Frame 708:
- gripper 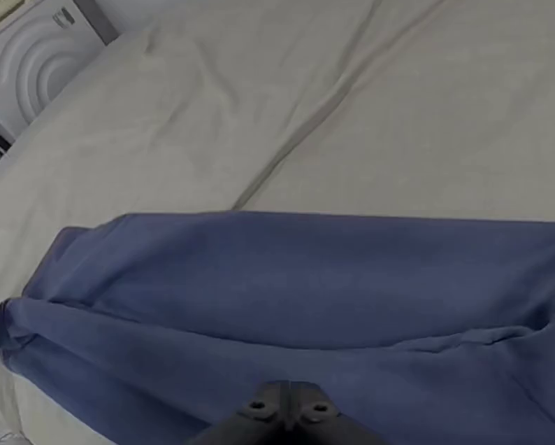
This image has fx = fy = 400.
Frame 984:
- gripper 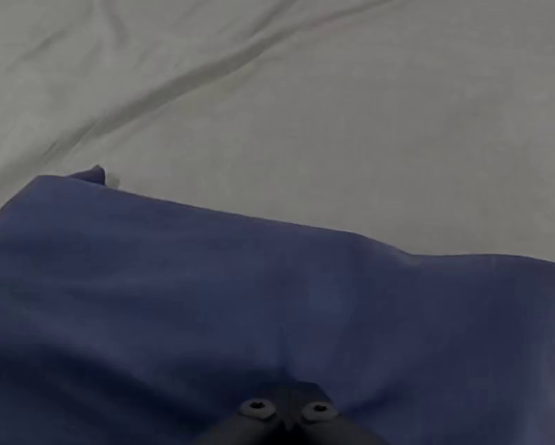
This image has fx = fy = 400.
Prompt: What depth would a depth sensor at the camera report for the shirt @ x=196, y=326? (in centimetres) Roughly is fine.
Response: 12

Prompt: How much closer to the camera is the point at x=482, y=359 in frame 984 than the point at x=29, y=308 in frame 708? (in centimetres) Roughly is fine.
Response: 18

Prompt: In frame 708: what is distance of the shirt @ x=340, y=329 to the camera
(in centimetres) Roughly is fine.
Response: 19

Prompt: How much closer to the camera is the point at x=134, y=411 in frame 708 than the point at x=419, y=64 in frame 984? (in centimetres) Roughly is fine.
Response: 6

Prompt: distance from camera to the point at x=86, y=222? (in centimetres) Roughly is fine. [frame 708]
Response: 42

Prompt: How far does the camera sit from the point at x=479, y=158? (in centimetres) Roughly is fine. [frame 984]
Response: 20

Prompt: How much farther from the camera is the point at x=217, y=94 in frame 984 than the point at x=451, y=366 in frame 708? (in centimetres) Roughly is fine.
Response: 11

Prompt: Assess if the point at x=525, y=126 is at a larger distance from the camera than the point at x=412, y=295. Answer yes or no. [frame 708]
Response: Yes

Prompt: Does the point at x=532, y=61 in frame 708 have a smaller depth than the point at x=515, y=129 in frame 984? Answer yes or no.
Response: No

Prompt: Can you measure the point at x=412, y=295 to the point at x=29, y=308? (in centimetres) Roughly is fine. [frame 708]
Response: 29

